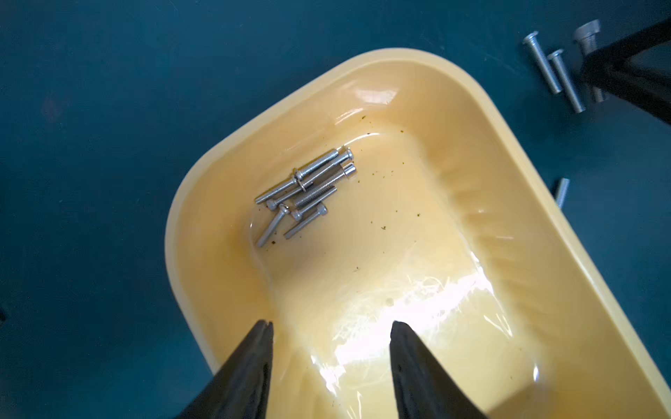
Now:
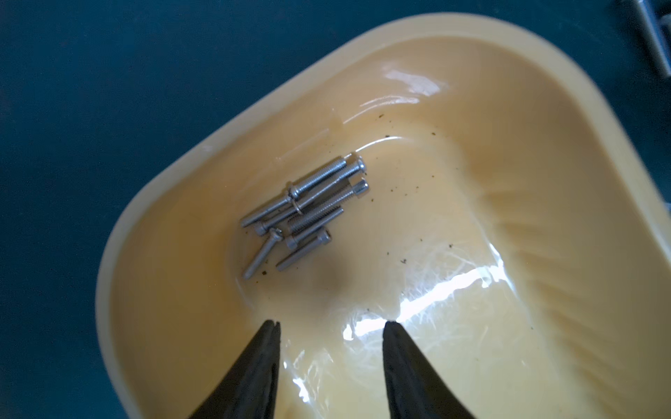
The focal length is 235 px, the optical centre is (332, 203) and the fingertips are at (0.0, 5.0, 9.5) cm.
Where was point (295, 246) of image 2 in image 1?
[299, 218]
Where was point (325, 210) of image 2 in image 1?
[323, 189]
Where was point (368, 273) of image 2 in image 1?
[357, 238]
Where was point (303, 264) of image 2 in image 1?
[306, 232]
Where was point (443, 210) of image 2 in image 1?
[412, 188]
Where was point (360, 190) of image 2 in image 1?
[349, 173]
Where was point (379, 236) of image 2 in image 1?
[365, 209]
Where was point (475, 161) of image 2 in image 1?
[432, 152]
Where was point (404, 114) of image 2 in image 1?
[380, 116]
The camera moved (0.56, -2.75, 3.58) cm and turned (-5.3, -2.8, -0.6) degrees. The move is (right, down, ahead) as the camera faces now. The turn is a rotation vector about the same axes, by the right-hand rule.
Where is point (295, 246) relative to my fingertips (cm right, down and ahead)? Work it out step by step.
Same point in image 1: (299, 218)
Lens distortion: small
With the camera's turn undone = (299, 218) rotated by (5.3, 2.8, 0.6) degrees = (311, 196)
Disparity in y = 196 - 246 = -50 px
Pixels from centre = 196 - 203 = -7 px
Depth = (focal length · move down - pixels from centre · move ahead) / disparity = (235 · (-2.75) - (-7) · 3.58) / (-50) = (-646.25 - (-25.06)) / (-50) = -621.19 / (-50) = 12.4 cm
Right of the camera ≈ -1.9 cm
Down from the camera ≈ 2.1 cm
Offset = (right, down, depth) - fingertips = (-1.9, 2.1, 12.4) - (0.0, 5.0, 9.5) = (-1.9, -2.9, 2.9) cm
Between the fingers? no
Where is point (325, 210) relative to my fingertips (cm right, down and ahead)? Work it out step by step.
Same point in image 1: (323, 189)
Lens distortion: small
With the camera's turn undone = (323, 189) rotated by (5.3, 2.8, 0.6) degrees = (335, 167)
Disparity in y = 167 - 210 = -43 px
Pixels from centre = 167 - 203 = -36 px
Depth = (focal length · move down - pixels from centre · move ahead) / disparity = (235 · (-2.75) - (-36) · 3.58) / (-43) = (-646.25 - (-128.88)) / (-43) = -517.37 / (-43) = 12.0 cm
Right of the camera = (x - centre x) · depth / focal length = (325 - 332) · 12.0 / 235 = -0.4 cm
Down from the camera = (y - centre y) · depth / focal length = (210 - 203) · 12.0 / 235 = 0.4 cm
Offset = (right, down, depth) - fingertips = (-0.4, 0.4, 12.0) - (0.0, 5.0, 9.5) = (-0.4, -4.6, 2.5) cm
Between the fingers? no
